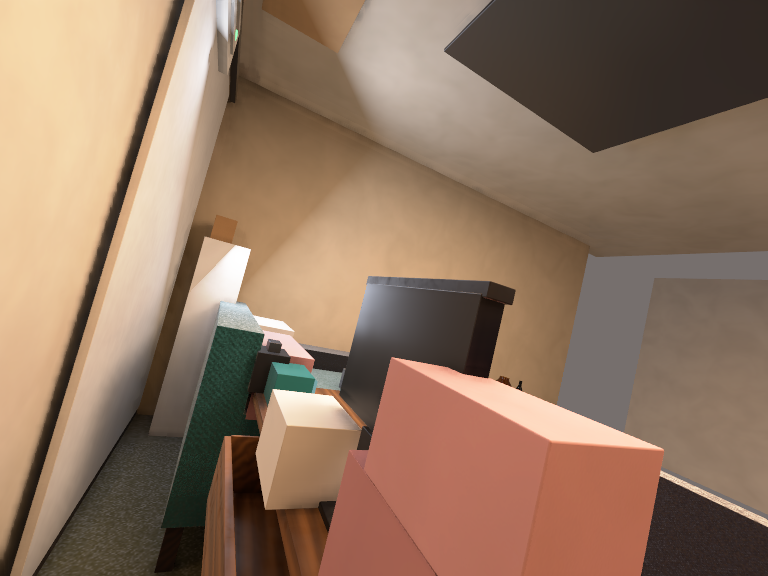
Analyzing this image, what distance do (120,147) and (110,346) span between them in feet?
2.275

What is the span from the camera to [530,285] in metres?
4.058

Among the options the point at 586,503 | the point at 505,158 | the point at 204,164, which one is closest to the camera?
the point at 586,503

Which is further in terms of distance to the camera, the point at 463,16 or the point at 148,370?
the point at 148,370

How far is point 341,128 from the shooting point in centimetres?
297.3

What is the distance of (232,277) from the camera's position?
235.5 cm

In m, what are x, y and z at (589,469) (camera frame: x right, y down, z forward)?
(0.161, 0.142, 0.264)

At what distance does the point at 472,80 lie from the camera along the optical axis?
205.8cm

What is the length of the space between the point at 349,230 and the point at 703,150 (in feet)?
8.380

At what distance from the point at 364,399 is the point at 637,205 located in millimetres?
3489

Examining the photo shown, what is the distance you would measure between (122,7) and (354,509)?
1.122 m

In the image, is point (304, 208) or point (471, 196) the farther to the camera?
point (471, 196)

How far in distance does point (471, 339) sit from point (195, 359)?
7.595 ft

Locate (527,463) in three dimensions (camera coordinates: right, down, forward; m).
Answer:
(0.109, 0.133, 0.255)

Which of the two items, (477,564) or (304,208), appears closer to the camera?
(477,564)

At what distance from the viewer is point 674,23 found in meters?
1.355

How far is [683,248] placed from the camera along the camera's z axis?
3.811m

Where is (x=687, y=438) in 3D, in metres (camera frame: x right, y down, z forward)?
(3.986, 1.977, 4.420)

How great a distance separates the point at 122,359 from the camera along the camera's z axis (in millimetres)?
1444

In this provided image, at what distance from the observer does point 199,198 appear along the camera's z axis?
8.311ft

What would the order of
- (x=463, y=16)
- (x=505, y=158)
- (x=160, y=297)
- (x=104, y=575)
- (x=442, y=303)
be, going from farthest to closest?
(x=505, y=158)
(x=160, y=297)
(x=463, y=16)
(x=104, y=575)
(x=442, y=303)

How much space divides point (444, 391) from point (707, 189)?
338.9cm

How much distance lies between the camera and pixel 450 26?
1725 millimetres
